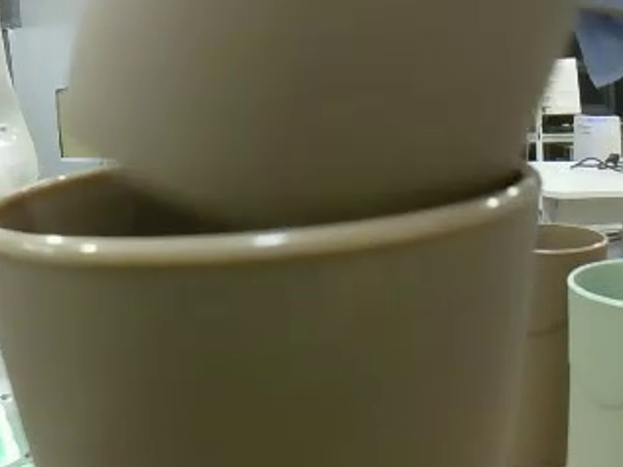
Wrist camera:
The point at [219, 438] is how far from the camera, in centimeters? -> 6.8 centimeters
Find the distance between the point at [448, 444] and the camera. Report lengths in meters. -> 0.076 meters
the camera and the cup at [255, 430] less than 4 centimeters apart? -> no
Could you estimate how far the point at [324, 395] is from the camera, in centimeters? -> 6.8 centimeters
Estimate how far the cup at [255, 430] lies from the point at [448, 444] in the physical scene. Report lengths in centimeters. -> 2.3 centimeters
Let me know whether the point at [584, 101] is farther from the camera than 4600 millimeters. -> yes
